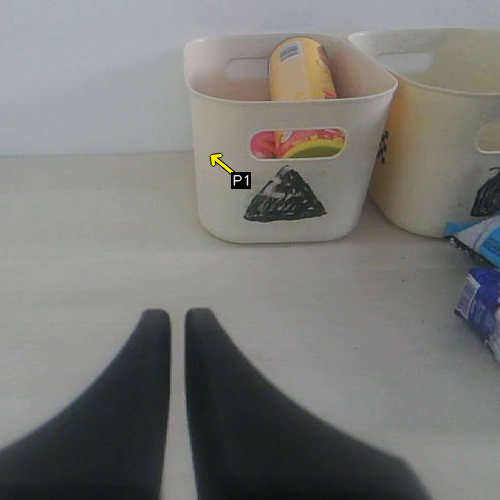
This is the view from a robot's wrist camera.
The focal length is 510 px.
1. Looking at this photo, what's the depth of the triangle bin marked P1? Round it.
45 cm.
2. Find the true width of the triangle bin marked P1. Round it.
16 cm.
